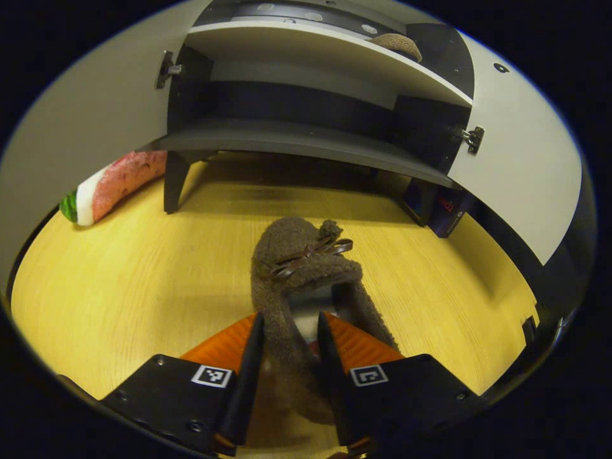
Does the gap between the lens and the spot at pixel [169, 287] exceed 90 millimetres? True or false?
true
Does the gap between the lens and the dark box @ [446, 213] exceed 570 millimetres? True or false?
false
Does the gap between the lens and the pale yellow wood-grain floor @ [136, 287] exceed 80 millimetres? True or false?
true
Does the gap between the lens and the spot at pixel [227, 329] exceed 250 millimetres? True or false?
false
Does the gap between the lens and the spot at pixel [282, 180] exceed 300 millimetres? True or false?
true
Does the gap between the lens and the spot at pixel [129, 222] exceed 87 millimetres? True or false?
true
